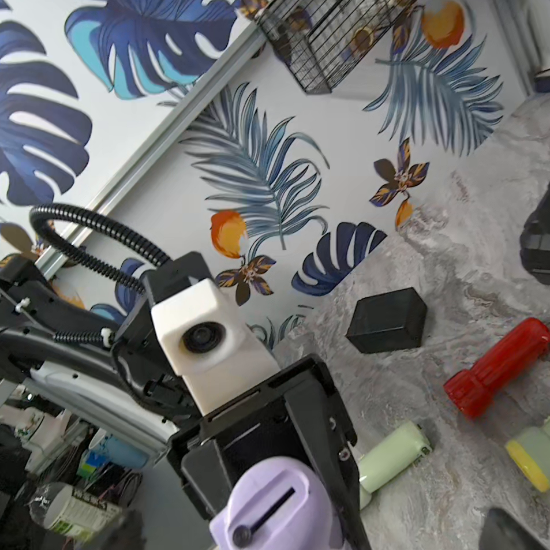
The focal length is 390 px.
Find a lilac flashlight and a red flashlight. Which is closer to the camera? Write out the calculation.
Lilac flashlight: pixel (278, 527), depth ~ 12.0 cm
Red flashlight: pixel (470, 387), depth ~ 41.5 cm
Comparison: 12.0 < 41.5
Closer to the camera: lilac flashlight
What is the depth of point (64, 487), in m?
0.671
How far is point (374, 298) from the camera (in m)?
0.598
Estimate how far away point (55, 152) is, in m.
0.596
